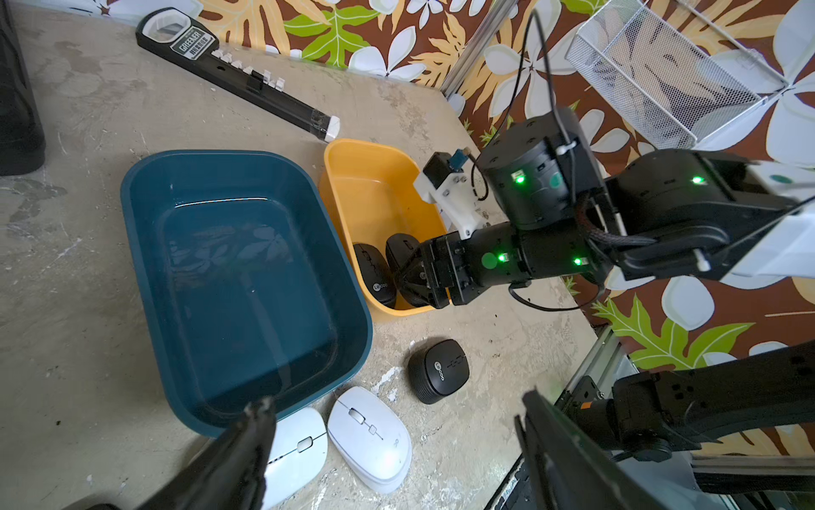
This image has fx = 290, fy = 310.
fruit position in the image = can't see any fruit
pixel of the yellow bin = (375,194)
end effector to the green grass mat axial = not in the image
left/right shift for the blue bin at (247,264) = left: 17.2 cm
